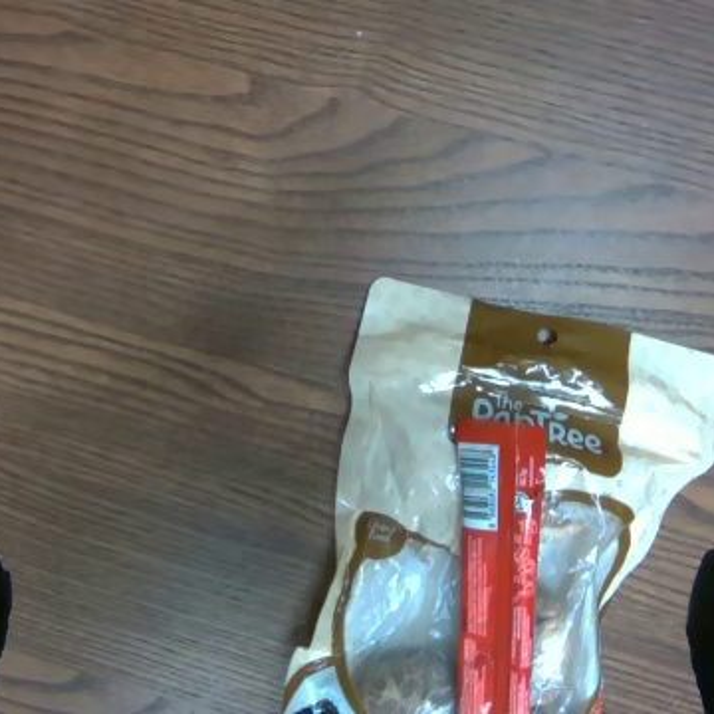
If this photo were printed mirror-reversed across a two-page spread, which page would the small barcode located at (476, 455) be on, left or right?
Answer:
left
Suppose I mirror this picture across its vertical axis. Would the small barcode located at (476, 455) then appear on the right or left?
Answer:
left
